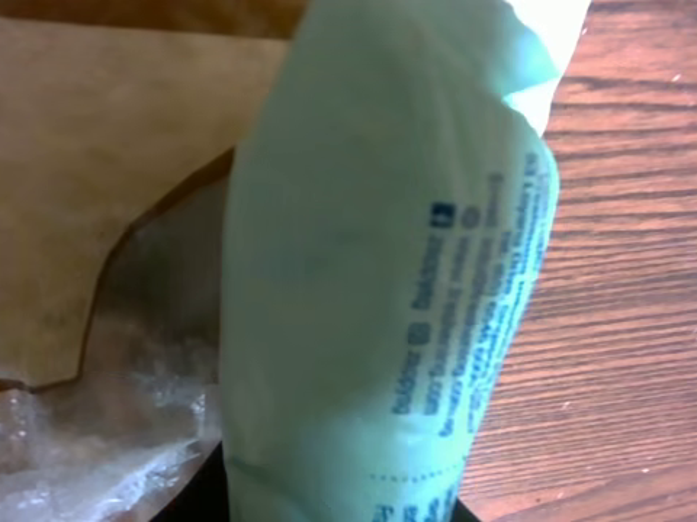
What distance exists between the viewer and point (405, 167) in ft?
0.206

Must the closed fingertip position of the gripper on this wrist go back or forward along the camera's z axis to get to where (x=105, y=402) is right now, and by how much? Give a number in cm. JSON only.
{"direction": "forward", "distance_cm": 2.5}

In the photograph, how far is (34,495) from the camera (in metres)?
0.129

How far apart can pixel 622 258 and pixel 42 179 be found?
0.138 meters

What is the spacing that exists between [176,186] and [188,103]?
0.017m

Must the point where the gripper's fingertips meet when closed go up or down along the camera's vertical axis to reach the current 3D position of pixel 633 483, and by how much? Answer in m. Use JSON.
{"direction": "down", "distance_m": 0.051}

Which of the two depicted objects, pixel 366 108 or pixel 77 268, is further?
pixel 77 268

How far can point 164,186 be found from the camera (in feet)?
0.312

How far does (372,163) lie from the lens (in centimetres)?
6.4

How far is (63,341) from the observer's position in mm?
110

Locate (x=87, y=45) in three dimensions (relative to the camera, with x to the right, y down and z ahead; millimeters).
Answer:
(-46, -38, 80)

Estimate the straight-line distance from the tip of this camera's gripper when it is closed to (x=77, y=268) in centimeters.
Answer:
6.2

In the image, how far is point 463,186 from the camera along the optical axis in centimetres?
6.2

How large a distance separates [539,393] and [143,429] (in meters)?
0.117

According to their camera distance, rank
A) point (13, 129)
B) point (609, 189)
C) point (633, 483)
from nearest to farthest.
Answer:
point (13, 129), point (609, 189), point (633, 483)

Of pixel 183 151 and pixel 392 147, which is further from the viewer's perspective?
pixel 183 151

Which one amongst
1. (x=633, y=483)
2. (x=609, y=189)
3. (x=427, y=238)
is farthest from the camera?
(x=633, y=483)

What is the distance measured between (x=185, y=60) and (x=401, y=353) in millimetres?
65

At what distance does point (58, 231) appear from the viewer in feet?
0.313

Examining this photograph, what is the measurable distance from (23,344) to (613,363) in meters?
0.163

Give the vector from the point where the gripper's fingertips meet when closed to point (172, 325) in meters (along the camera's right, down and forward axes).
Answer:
(-0.036, -0.018, 0.018)

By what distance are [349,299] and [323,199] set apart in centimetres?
1.4

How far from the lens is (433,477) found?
6.4 cm

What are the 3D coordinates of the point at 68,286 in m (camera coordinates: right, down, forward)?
(-0.064, 0.006, 0.103)

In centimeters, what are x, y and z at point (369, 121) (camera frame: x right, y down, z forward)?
(0.3, -1.9, 6.4)

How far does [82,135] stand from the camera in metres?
0.087

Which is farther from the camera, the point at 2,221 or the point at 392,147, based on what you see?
the point at 2,221
